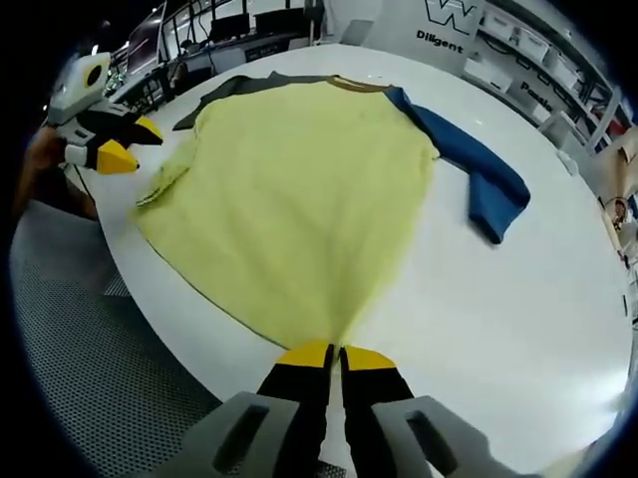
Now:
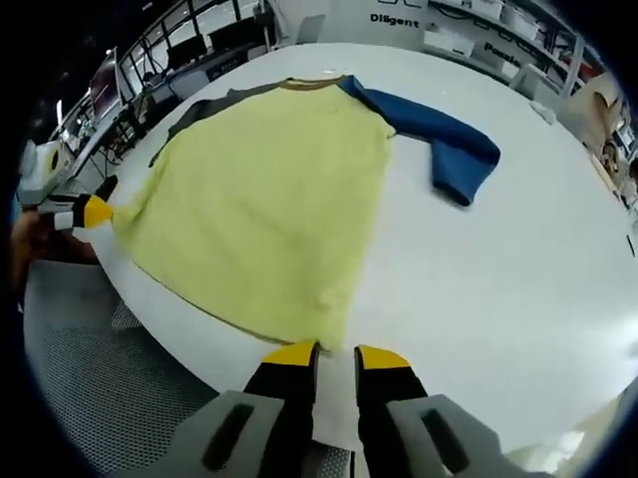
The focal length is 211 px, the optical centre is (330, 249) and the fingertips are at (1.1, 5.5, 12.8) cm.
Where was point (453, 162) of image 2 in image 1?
[488, 197]
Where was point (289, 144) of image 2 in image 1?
[332, 145]
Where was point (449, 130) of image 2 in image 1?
[488, 165]
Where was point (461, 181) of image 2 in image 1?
[494, 218]
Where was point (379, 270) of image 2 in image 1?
[407, 295]
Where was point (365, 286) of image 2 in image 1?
[391, 308]
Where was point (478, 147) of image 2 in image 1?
[511, 188]
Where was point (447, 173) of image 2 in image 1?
[482, 207]
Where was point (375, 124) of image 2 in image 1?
[421, 143]
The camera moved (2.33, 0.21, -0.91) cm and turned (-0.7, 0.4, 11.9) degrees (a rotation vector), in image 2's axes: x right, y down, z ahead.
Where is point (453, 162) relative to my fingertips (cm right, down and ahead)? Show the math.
In image 1: (488, 197)
Lens distortion: too large to triangulate
Estimated depth ~ 18.8 cm
Right of the camera ~ 13.4 cm
Down from the camera ~ -9.6 cm
From the fingertips = (right, down, depth) - fingertips = (13.4, -9.6, 18.8) - (1.1, 5.5, 12.8) = (12.3, -15.1, 6.0) cm
Between the fingers? no
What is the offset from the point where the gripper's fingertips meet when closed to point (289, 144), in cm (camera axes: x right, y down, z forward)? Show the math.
In image 1: (332, 145)
Lens distortion: too large to triangulate
Estimated depth ~ 22.0 cm
Right of the camera ~ -4.7 cm
Down from the camera ~ -12.2 cm
From the fingertips = (right, down, depth) - fingertips = (-4.7, -12.2, 22.0) - (1.1, 5.5, 12.8) = (-5.8, -17.7, 9.2) cm
Between the fingers? no
